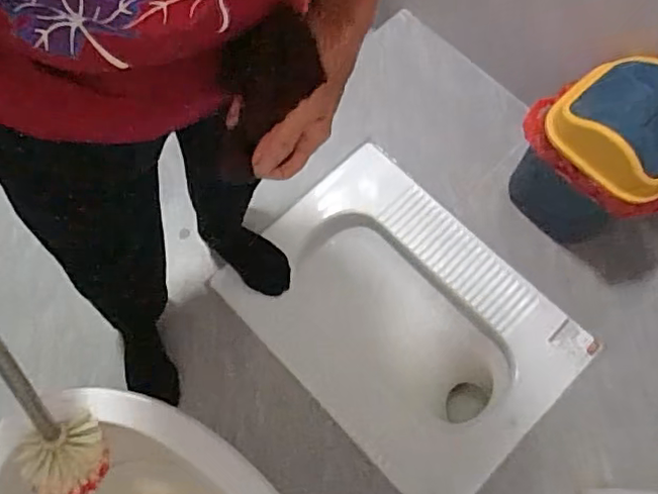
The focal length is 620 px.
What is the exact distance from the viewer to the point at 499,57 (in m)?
1.313

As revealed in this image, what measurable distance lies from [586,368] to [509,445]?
0.200m

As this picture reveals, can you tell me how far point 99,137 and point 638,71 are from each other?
0.835 metres

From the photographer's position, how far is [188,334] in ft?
3.738

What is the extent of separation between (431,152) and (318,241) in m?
0.299

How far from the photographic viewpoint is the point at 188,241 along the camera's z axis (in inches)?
46.32

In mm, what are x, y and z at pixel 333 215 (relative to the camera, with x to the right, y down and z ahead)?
(6, -65, 1240)

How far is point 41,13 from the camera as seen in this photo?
278 millimetres

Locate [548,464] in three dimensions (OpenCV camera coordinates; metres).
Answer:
(0.371, 0.368, 1.128)

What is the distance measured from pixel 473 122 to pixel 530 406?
1.853ft

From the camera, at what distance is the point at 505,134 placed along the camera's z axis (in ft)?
4.246

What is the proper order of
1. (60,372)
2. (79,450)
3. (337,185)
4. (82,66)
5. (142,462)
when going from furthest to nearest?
(337,185), (60,372), (142,462), (79,450), (82,66)

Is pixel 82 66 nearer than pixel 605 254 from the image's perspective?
Yes

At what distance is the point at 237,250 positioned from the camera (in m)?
1.193

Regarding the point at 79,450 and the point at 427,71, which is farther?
the point at 427,71

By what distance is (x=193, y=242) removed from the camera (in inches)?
46.30

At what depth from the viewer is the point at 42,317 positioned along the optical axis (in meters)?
1.151

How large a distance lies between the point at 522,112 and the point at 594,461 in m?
0.662

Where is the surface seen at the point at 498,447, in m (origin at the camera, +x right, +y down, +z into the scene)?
(0.294, 0.347, 1.146)

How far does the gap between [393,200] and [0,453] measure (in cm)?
80.8

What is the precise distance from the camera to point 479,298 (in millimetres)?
1199

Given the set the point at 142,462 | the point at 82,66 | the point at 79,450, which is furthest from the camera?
the point at 142,462

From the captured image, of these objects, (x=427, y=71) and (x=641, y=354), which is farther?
(x=427, y=71)
